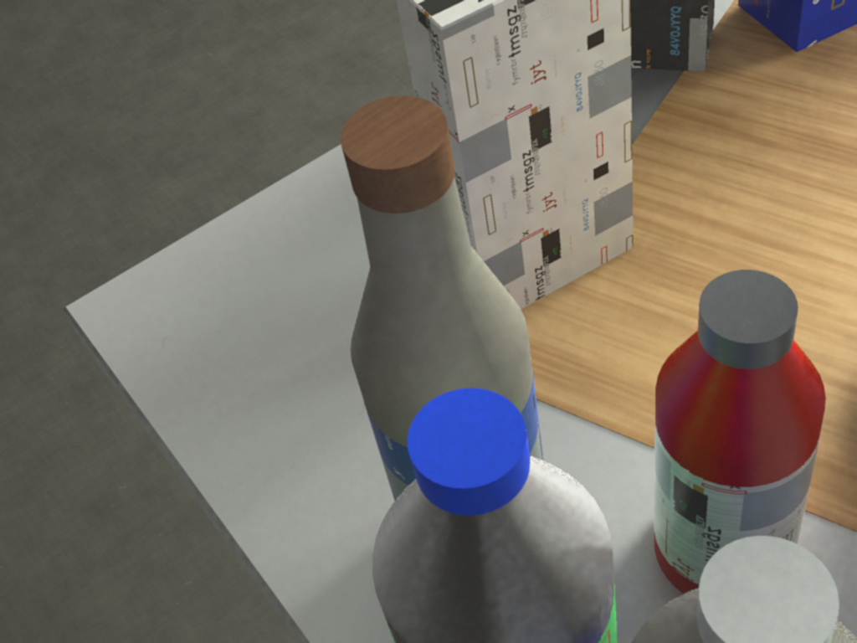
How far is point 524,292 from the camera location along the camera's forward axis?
0.576 m

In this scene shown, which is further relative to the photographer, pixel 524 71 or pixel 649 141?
pixel 649 141

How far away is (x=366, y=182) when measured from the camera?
33.0 cm

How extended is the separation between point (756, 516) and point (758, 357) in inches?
2.98

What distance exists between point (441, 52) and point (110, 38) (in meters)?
1.589

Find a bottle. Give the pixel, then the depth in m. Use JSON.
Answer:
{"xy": [491, 537], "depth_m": 0.310}

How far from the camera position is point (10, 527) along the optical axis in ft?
4.424

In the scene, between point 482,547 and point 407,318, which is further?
point 407,318

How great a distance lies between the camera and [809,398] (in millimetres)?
393

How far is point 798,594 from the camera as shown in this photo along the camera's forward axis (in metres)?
0.265

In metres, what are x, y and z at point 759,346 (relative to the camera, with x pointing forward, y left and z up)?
(0.366, -0.101, -0.008)

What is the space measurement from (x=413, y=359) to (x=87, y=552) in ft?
3.402

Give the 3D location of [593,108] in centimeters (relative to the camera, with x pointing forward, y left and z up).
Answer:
(51.7, -7.1, 9.2)

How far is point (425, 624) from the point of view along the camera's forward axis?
1.073 feet

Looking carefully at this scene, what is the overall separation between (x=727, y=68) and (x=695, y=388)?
13.24 inches

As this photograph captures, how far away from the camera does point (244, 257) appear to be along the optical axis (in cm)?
63.4

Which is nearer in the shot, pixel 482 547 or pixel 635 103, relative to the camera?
pixel 482 547

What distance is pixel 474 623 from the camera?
1.050 ft
